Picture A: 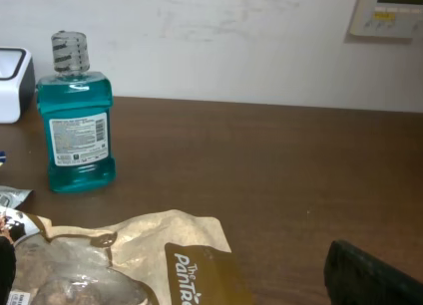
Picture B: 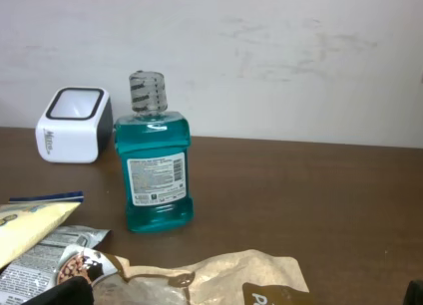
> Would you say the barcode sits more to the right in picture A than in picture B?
no
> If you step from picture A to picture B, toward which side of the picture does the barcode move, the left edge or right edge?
right edge
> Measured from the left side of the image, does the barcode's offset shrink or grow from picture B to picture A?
shrink
